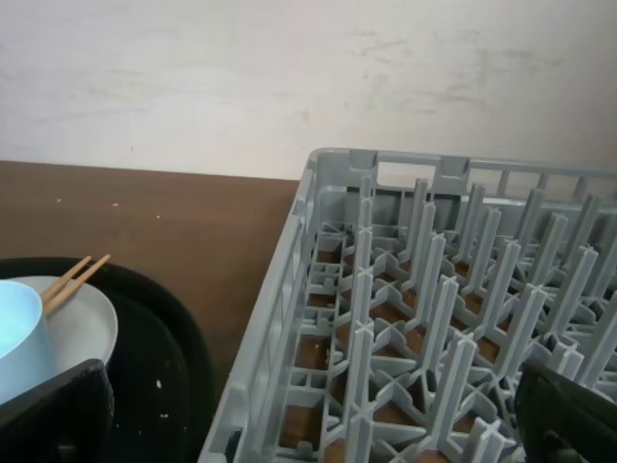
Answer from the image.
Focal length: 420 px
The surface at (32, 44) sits 58.2cm from the camera.
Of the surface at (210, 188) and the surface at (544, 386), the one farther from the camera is the surface at (210, 188).
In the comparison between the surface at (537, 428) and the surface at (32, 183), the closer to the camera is the surface at (537, 428).
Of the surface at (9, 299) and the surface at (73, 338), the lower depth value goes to the surface at (9, 299).
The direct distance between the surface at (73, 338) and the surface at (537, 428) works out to 33.7cm.
